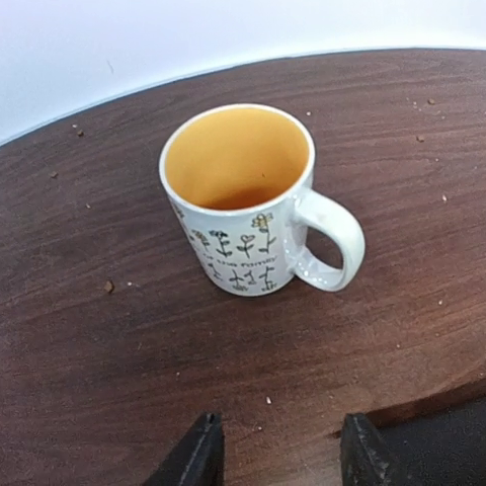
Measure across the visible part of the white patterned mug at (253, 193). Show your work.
True size ≈ 12.7 cm
Edge pixels: (210, 111), (295, 273)
Size in pixels = √((295 - 210)² + (273 - 111)²) = 183 px
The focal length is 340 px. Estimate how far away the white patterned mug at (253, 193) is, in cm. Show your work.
Distance from the camera = focal length · true size / size in pixels = 340 · 12.7 / 183 = 23.6 cm
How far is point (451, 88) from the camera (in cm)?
40.7
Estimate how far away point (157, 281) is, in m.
0.277
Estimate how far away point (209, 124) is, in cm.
20.4
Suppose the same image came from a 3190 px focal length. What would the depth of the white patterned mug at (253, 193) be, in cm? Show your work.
Distance from the camera = focal length · true size / size in pixels = 3190 · 12.7 / 183 = 221.4 cm
